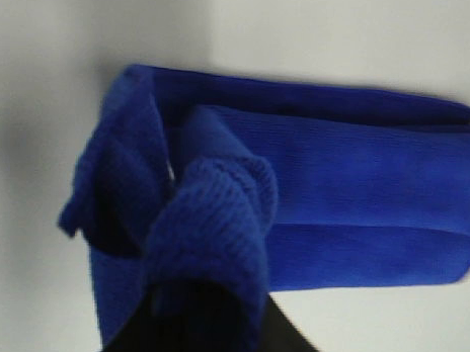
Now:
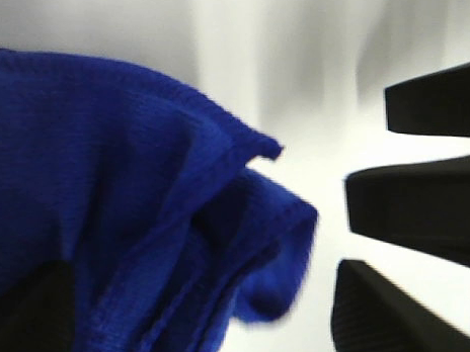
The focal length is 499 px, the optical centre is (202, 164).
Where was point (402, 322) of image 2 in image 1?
on the gripper
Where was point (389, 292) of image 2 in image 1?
on the gripper
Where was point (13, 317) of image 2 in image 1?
on the gripper
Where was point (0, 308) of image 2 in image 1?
on the gripper
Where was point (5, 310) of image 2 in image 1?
on the gripper
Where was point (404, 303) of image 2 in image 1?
on the gripper
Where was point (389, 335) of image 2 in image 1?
on the gripper
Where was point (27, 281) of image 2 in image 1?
on the gripper
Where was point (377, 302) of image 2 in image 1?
on the gripper
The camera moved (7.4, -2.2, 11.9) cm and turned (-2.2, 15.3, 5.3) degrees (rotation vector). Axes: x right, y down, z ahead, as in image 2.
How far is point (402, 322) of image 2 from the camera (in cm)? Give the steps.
Match in image 1: it moves with the camera, so can't triangulate
Depth ≈ 8.9 cm
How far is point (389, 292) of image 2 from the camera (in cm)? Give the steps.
Match in image 1: it moves with the camera, so can't triangulate
Depth ≈ 10.0 cm
